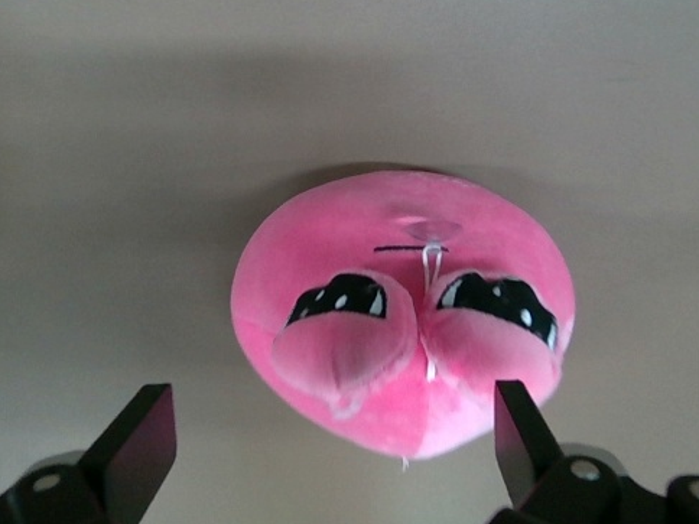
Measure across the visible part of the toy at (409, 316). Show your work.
Physical size ≈ 14.5 cm
Edges: (341, 180), (471, 440)
Size in the image = √((471 − 341)² + (440 − 180)²) = 291 px
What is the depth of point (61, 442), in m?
0.440
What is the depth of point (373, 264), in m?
0.254
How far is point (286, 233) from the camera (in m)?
0.291
